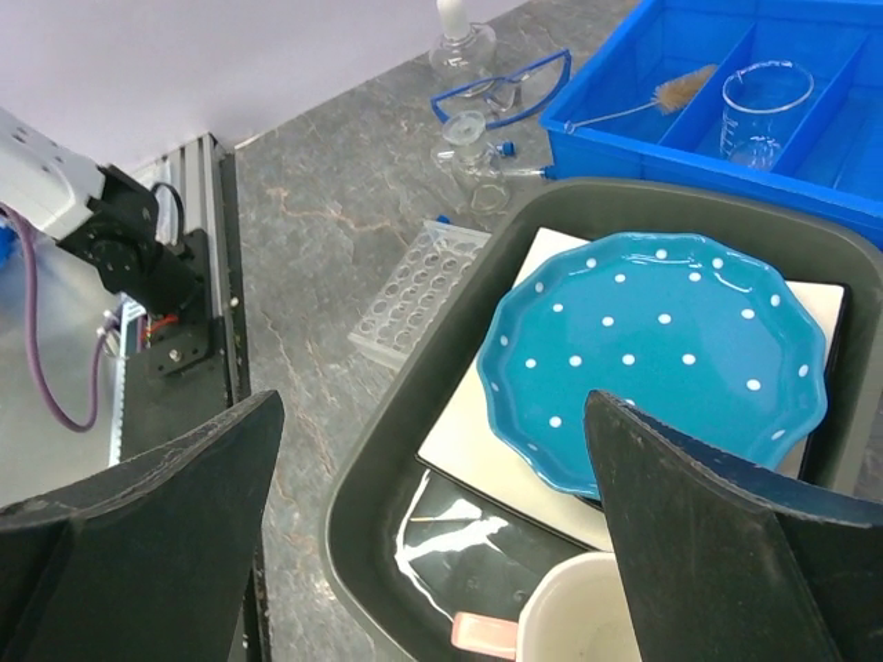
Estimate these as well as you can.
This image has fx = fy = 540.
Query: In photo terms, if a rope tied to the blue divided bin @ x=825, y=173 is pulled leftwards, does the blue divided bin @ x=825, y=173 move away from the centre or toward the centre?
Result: toward the centre
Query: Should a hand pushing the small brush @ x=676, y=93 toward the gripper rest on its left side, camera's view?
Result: no
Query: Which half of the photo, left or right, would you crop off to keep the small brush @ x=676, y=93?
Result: left
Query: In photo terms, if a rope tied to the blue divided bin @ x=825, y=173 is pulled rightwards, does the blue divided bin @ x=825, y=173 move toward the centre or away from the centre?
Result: away from the centre
